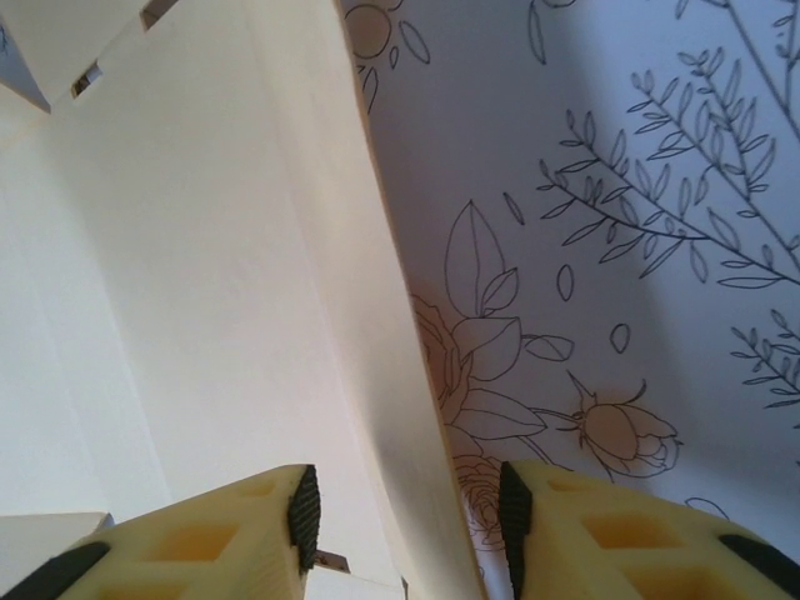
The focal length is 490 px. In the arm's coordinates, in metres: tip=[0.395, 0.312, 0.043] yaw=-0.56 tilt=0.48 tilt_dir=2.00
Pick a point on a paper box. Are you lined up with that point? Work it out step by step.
Paper box: at (188, 313)
Spot straight below the gripper: (455, 424)
Error right in the image ≈ -0.083 m
Error up in the image ≈ 0.022 m
Image right, in the arm's axes = (cos(yaw), sin(yaw)) = (cos(-0.56), sin(-0.56)) = (0.847, -0.531)
Image up, in the arm's axes = (-sin(yaw), cos(yaw)) = (0.531, 0.847)
Move = error right × image right + error up × image up = -0.083 × (0.847, -0.531) + 0.022 × (0.531, 0.847) = (-0.059, 0.063) m
Goal = tip + move = (0.395, 0.312) + (-0.059, 0.063) = (0.336, 0.375) m
Distance to move = √((-0.059)² + 0.063²) = 0.086 m
Lined up (within 0.02 m)? 0.086 ≥ 0.02, so no
